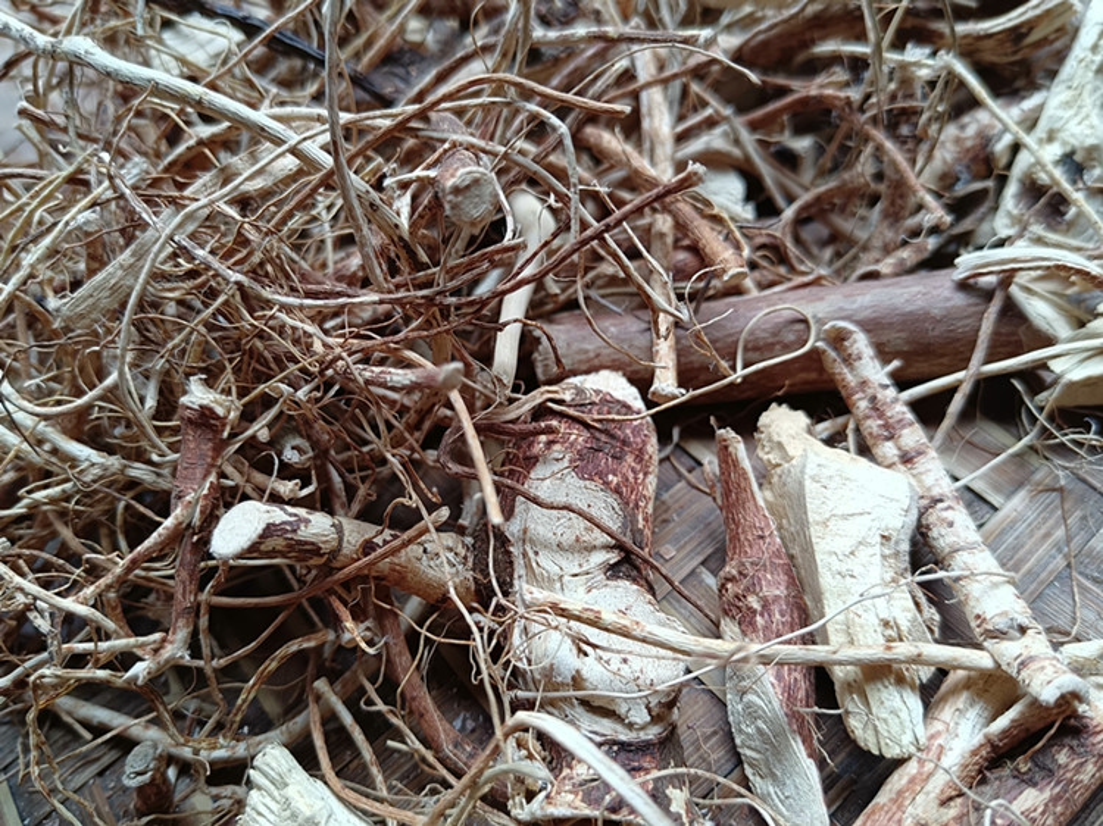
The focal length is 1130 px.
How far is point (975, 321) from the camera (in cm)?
17.9
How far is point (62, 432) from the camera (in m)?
0.165
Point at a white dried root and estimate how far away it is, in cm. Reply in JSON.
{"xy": [590, 575], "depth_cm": 15.5}
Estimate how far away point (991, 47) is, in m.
0.216
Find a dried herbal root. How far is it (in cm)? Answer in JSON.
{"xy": [780, 332], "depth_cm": 18.5}
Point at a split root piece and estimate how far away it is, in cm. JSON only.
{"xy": [766, 620], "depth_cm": 15.6}
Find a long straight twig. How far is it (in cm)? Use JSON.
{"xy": [947, 522], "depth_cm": 15.8}
